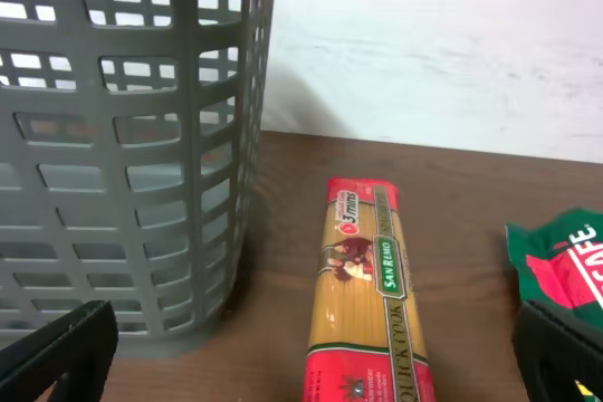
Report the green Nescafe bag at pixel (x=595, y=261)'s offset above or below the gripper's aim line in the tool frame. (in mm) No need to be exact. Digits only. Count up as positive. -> -99
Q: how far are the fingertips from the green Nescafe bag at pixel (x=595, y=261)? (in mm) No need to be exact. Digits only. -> 305
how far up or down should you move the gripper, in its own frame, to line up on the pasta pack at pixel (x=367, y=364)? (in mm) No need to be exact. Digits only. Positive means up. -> -128
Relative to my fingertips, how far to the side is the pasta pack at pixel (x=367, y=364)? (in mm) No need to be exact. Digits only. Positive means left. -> -32
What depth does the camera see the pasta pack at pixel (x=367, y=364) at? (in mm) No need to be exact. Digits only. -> 239
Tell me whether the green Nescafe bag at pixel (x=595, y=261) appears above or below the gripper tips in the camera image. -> above
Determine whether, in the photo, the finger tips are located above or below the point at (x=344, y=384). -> above
